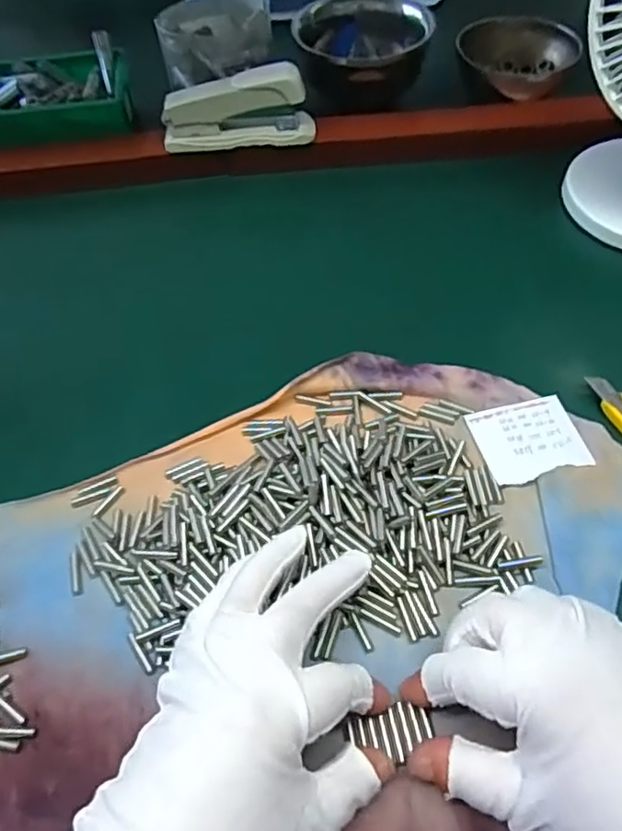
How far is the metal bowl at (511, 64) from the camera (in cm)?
57.1
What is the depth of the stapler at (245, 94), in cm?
51.0
